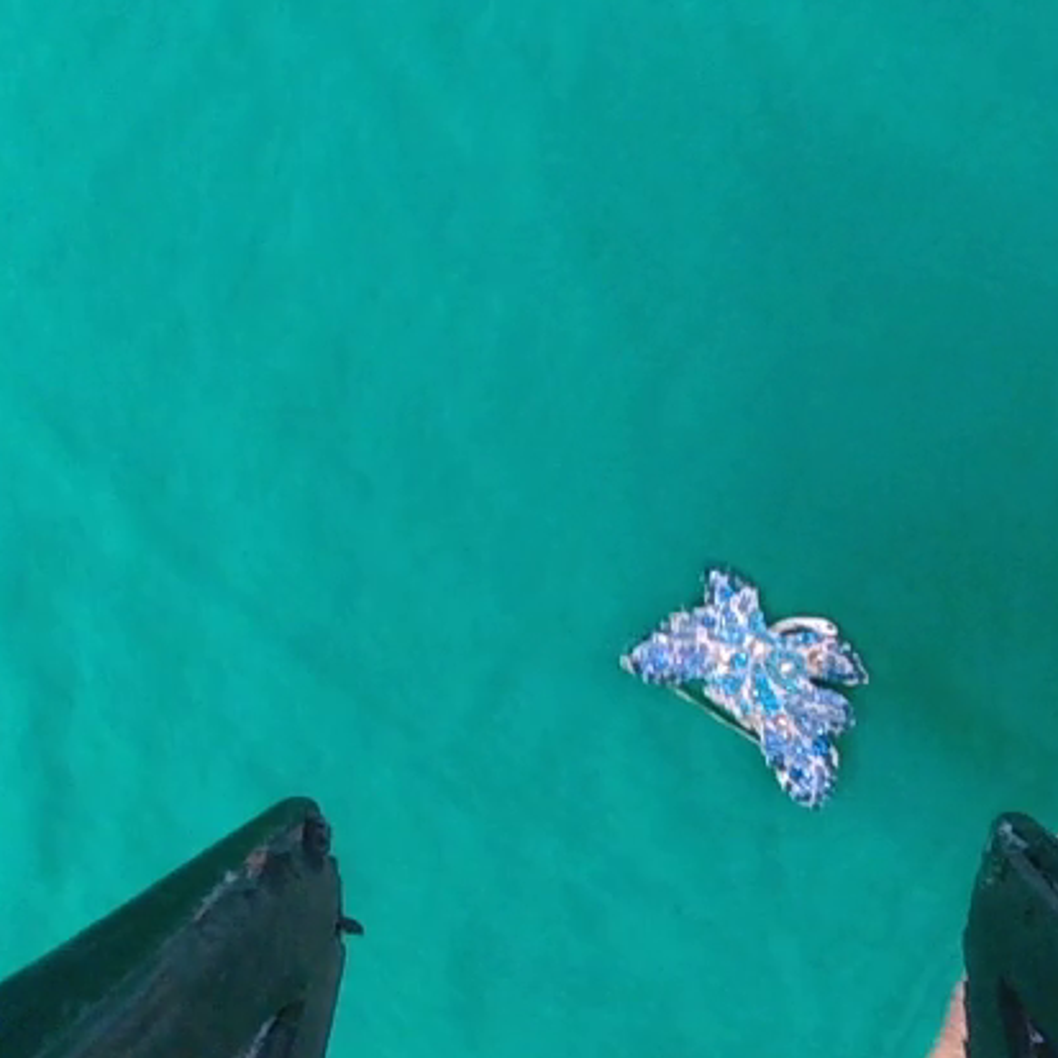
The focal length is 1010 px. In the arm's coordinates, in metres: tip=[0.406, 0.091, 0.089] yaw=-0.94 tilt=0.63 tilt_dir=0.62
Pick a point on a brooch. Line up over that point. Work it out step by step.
Brooch: at (754, 675)
Spot straight below the gripper: (656, 760)
Error right in the image ≈ 0.017 m
Error up in the image ≈ 0.015 m
Image right, in the arm's axes = (cos(yaw), sin(yaw)) = (cos(-0.94), sin(-0.94)) = (0.590, -0.808)
Image up, in the arm's axes = (-sin(yaw), cos(yaw)) = (0.808, 0.590)
Move = error right × image right + error up × image up = 0.017 × (0.590, -0.808) + 0.015 × (0.808, 0.590) = (0.022, -0.005) m
Goal = tip + move = (0.406, 0.091) + (0.022, -0.005) = (0.428, 0.086) m
Length of the move = √(0.022² + (-0.005)²) = 0.023 m
Lined up to begin with (within 0.02 m)? 0.023 ≥ 0.02, so no
